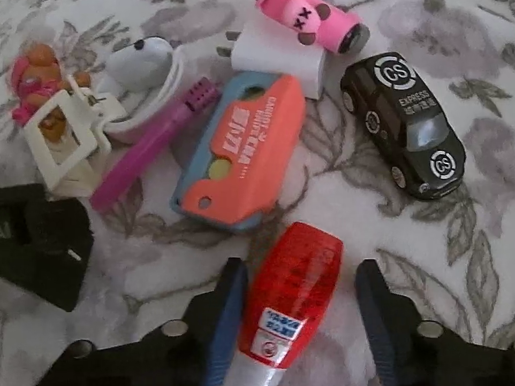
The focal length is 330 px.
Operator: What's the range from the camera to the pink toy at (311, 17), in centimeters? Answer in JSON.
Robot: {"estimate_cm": 11.9}
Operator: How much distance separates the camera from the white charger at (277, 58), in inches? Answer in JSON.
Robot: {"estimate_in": 5.4}
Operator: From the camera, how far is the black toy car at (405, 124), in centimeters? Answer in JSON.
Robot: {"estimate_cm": 12.2}
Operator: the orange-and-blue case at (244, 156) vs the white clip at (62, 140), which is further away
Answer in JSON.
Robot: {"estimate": "white clip"}
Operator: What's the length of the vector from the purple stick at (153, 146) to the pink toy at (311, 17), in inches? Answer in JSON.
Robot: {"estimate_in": 3.4}
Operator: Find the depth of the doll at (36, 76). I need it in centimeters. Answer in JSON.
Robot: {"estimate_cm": 14.6}
